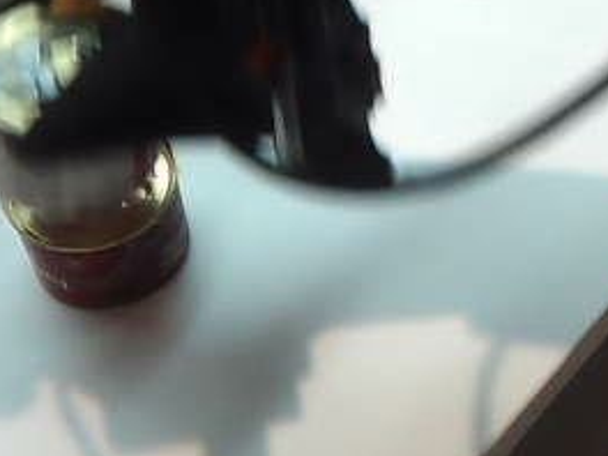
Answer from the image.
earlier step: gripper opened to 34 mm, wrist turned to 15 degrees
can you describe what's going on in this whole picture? it's a blurry view of a pale tabletop with a dark red, gold-rimmed can standing on the left. black gripper parts and a dark cable cut across the top, and bluish shadows fall over the table. a dark edge shows in the bottom right corner.
From the surface at column 178, row 5, how far is the point near column 33, row 72? Approx. 7.7 cm
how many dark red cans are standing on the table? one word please one
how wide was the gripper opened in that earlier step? 34 mm
Which one is less deep in the scene, the surface at column 556, row 132 or the surface at column 178, row 5? The surface at column 178, row 5
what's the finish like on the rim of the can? shiny, gold and metallic
Which object lies further away from the lens, the surface at column 185, row 321 or the point near column 33, row 72? The surface at column 185, row 321
nearer the camera? the surface at column 418, row 12 or the standing can near column 109, row 247 The standing can near column 109, row 247
